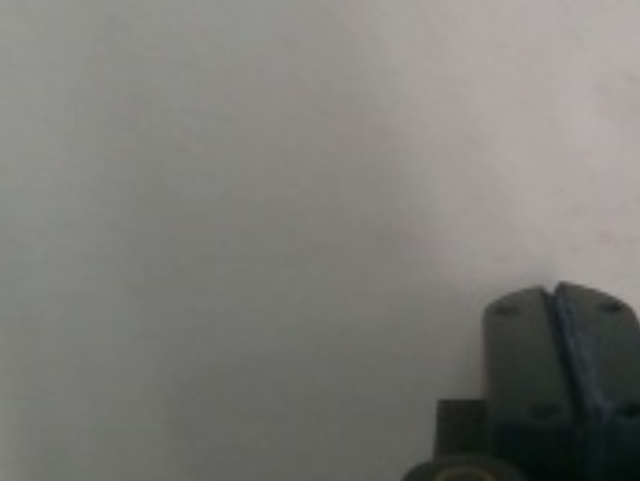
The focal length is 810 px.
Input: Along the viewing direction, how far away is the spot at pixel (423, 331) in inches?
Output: 4.5 in.
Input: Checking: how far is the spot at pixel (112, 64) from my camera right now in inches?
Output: 5.1 in.
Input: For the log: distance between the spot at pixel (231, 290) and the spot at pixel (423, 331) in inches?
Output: 1.1 in.
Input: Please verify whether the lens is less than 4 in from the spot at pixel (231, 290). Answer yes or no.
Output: No.
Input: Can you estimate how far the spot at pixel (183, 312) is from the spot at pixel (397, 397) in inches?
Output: 1.3 in.
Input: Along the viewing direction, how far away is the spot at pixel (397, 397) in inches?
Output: 4.4 in.
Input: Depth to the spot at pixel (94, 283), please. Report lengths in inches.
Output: 5.0 in.
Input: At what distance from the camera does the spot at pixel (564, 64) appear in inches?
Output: 4.5 in.
